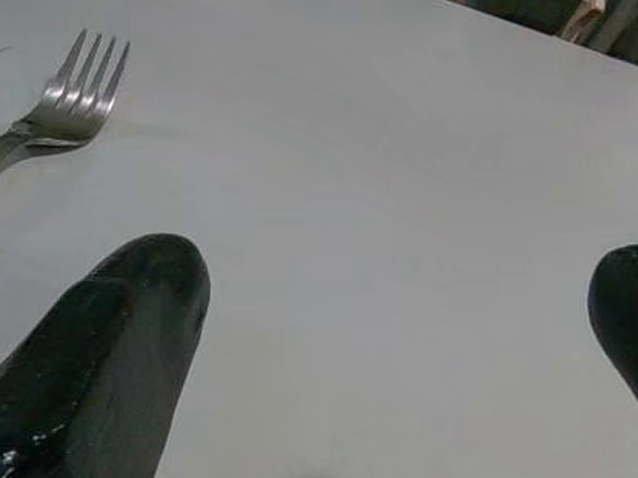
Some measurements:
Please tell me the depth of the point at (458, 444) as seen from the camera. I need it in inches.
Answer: 6.1 inches
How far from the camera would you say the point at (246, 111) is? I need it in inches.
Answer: 10.8 inches
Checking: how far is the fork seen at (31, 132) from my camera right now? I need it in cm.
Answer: 21.4 centimetres
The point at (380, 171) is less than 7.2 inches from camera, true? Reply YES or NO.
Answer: NO
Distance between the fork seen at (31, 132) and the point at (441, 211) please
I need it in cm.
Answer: 15.4 centimetres
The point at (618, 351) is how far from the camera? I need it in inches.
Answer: 3.8 inches
